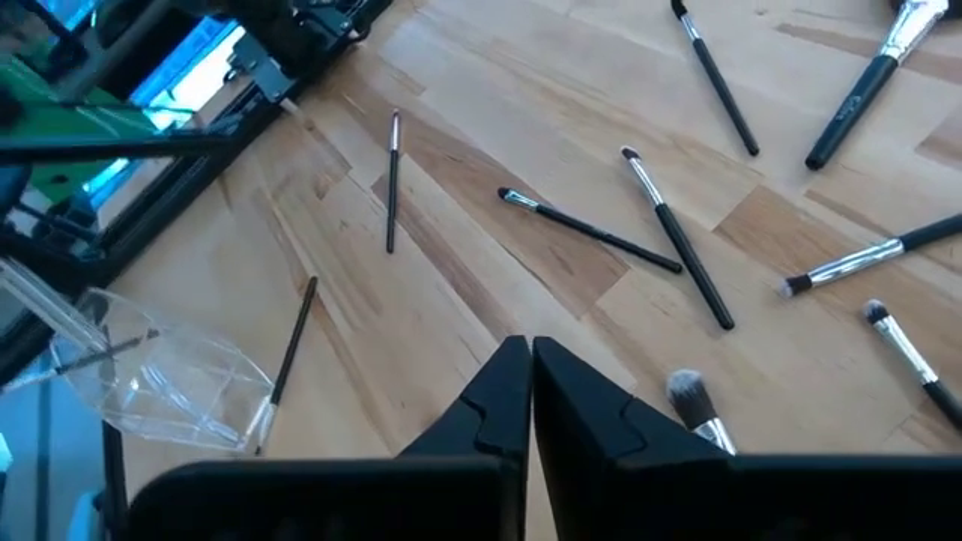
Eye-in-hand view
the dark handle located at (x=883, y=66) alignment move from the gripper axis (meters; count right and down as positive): [+0.200, -0.068]
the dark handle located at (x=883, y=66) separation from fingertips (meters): 0.280
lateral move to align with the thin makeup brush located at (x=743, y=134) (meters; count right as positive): +0.138
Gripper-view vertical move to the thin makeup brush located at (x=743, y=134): up
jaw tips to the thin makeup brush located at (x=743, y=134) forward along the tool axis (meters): 0.199
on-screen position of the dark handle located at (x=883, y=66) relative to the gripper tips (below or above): above
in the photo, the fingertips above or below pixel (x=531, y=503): above
